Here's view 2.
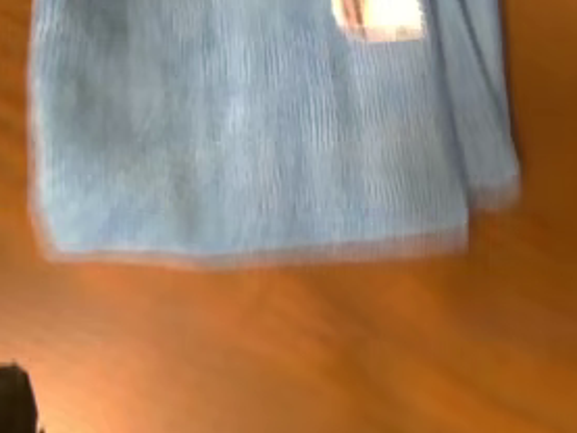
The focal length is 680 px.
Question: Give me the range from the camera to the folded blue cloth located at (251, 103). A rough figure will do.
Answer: 25cm.

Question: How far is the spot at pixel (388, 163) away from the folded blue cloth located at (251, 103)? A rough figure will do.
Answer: 6cm.

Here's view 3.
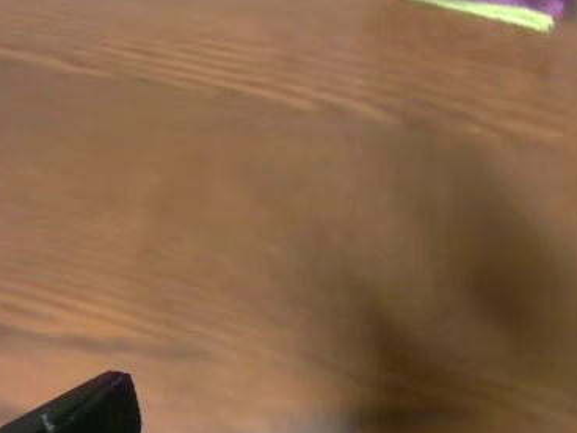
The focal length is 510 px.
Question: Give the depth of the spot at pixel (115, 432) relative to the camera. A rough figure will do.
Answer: 9cm.

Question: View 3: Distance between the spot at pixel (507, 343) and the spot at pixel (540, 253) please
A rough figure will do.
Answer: 6cm.

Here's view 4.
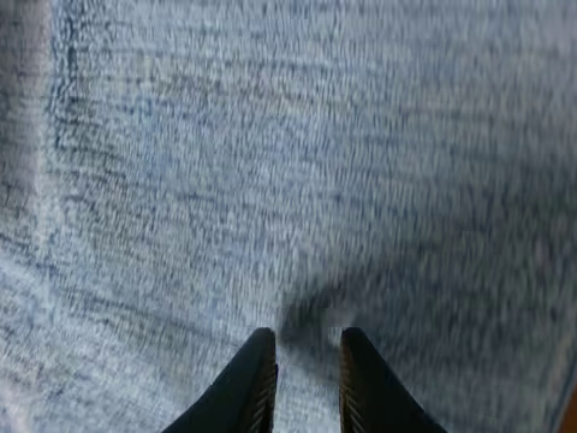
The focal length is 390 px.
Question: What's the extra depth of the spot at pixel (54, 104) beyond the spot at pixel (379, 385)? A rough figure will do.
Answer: 6cm.

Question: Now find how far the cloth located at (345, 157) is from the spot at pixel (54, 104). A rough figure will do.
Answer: 9cm.

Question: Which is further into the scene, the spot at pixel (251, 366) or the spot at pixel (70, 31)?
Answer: The spot at pixel (70, 31).

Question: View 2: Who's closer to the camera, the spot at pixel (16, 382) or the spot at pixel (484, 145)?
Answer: The spot at pixel (16, 382).

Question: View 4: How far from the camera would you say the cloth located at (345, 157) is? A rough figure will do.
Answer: 9cm.

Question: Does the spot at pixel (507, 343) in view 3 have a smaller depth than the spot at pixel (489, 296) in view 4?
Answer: No.

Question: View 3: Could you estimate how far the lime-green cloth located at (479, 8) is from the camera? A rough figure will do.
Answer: 39cm.

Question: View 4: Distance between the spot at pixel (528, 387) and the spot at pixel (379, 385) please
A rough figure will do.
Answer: 4cm.

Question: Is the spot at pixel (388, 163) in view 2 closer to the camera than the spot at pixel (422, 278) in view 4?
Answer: No.

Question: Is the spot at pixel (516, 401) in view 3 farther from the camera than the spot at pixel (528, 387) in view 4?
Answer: Yes.

